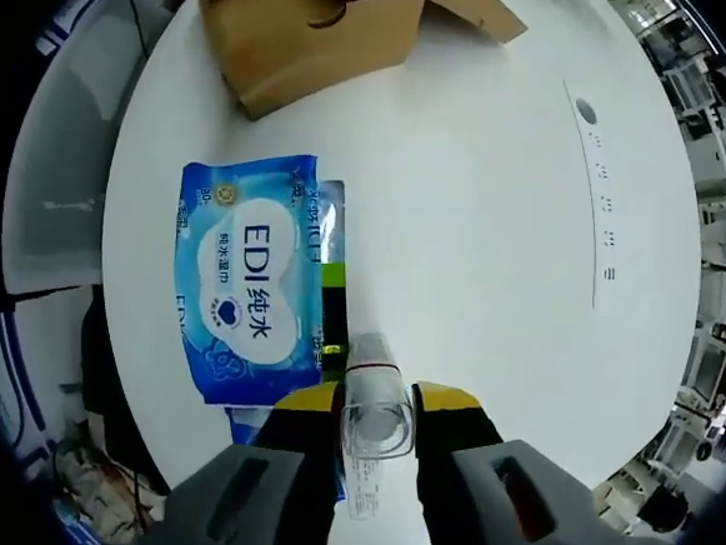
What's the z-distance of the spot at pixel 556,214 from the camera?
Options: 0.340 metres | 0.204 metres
0.204 metres
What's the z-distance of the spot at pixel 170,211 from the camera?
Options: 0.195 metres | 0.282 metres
0.195 metres
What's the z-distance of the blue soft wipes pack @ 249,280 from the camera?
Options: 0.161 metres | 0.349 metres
0.161 metres
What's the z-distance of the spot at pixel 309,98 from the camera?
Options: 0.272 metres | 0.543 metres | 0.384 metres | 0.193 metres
0.193 metres
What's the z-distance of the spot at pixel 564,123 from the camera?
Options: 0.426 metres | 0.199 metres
0.199 metres
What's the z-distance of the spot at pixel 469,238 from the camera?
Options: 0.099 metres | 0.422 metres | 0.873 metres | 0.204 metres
0.204 metres
